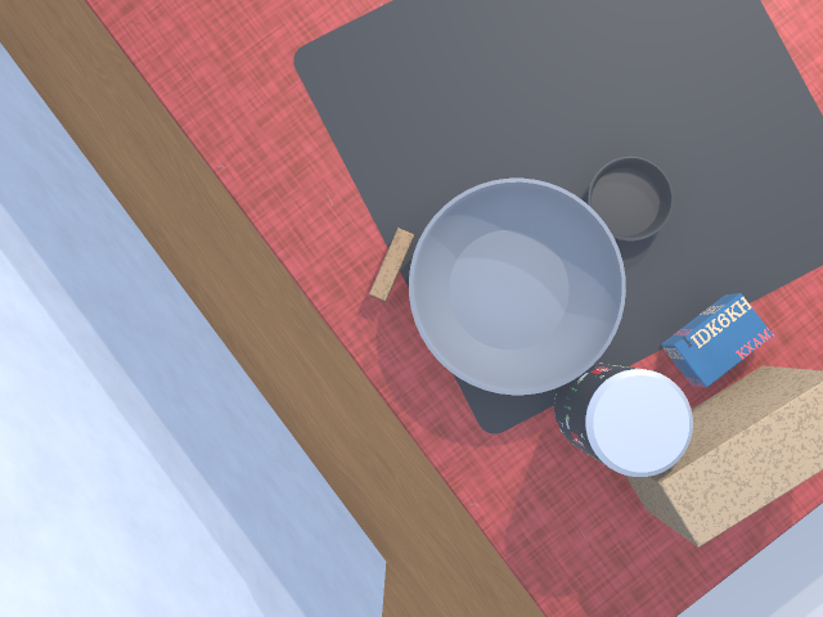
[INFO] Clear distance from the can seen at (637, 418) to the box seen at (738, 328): 3.7 centimeters
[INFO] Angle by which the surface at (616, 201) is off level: 0 deg
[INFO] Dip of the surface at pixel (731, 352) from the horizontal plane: 0 deg
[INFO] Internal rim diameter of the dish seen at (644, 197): 6.7 centimeters
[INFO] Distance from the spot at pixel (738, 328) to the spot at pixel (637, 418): 14.9 centimeters
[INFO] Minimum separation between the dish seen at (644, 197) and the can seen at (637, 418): 10.2 centimeters
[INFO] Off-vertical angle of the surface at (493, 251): 90 deg
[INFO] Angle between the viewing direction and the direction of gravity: 2 deg
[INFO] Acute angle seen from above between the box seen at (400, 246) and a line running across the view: 67 deg
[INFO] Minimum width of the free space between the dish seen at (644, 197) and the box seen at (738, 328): 7.9 centimeters
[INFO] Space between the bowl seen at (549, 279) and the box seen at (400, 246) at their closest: 1.6 centimeters
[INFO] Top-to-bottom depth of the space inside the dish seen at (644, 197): 1.4 centimeters
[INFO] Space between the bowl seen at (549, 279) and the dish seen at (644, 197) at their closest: 1.5 centimeters
